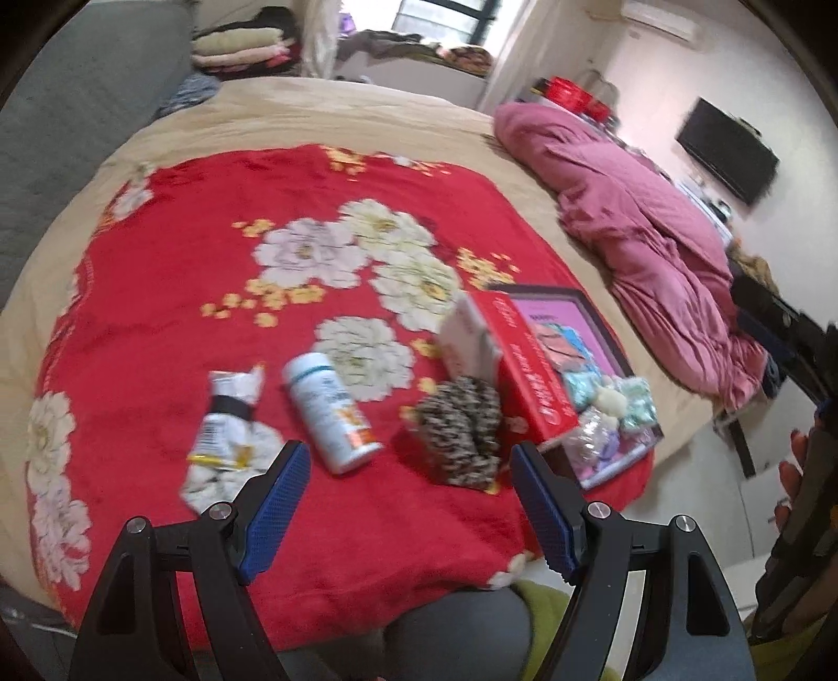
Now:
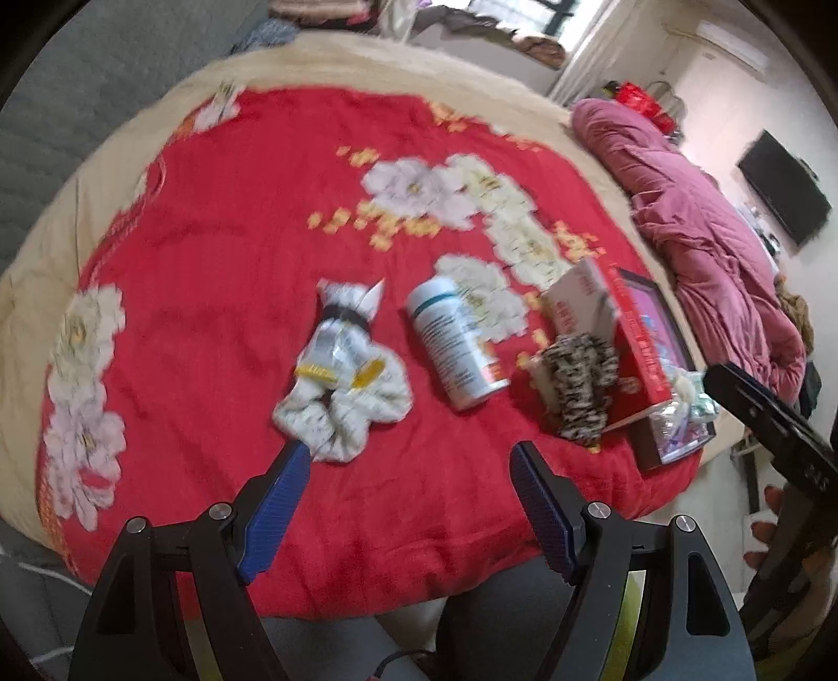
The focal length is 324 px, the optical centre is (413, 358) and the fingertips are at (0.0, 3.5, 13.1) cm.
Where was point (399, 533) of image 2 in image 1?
[290, 584]
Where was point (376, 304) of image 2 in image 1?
[255, 387]
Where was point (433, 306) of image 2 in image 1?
[301, 383]
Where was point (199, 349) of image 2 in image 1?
[128, 443]
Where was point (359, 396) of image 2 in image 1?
[240, 475]
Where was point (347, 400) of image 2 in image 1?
[231, 479]
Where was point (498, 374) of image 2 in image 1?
[367, 438]
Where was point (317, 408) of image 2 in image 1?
[212, 488]
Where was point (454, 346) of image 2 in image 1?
[321, 419]
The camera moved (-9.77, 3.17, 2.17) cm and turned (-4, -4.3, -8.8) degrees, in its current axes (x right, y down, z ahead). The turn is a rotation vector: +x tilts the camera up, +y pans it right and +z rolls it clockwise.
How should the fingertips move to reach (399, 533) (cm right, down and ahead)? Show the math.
Match in image 1: (290, 584)
Lens distortion: too large to triangulate
Depth: about 19.4 cm
Right of the camera: about -1.0 cm
Down from the camera: about 11.7 cm
From the fingertips = (right, down, depth) - fingertips = (-1.0, 11.7, 19.4) - (0.0, 3.5, 13.1) = (-1.0, 8.2, 6.3) cm
Between the fingers? no
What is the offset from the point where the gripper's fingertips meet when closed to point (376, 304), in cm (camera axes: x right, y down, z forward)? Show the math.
Match in image 1: (255, 387)
Lens distortion: too large to triangulate
Depth: about 27.1 cm
Right of the camera = (x - centre x) * depth / focal length = (376 - 413) * 27.1 / 324 = -3.1 cm
Down from the camera = (y - centre y) * depth / focal length = (304 - 358) * 27.1 / 324 = -4.5 cm
From the fingertips = (right, down, depth) - fingertips = (-3.1, -4.5, 27.1) - (0.0, 3.5, 13.1) = (-3.1, -8.0, 14.0) cm
Between the fingers? no
